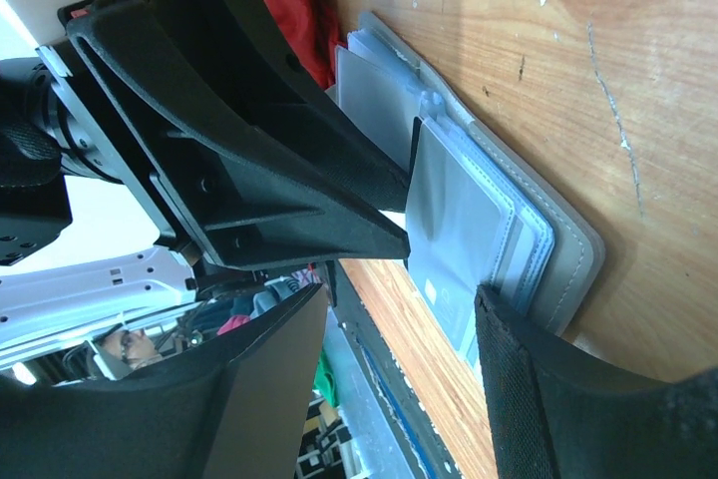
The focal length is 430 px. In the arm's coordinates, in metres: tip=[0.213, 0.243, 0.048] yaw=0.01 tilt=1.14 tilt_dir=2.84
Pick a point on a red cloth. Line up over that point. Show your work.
Red cloth: pixel (307, 20)
Spot straight below the gripper: (460, 273)
Error right in the picture ≈ -0.146 m
Error up in the picture ≈ 0.069 m
Picture right, in the arm's axes = (cos(yaw), sin(yaw)) = (cos(0.01), sin(0.01)) = (1.000, 0.010)
Picture up, in the arm's axes = (-sin(yaw), cos(yaw)) = (-0.010, 1.000)
Move = error right × picture right + error up × picture up = -0.146 × (1.000, 0.010) + 0.069 × (-0.010, 1.000) = (-0.147, 0.068) m
Target = tip + move = (0.213, 0.243) + (-0.147, 0.068) = (0.066, 0.311) m
Distance to move = √((-0.147)² + 0.068²) = 0.162 m
Already lined up (within 0.02 m)? 0.162 ≥ 0.02, so no
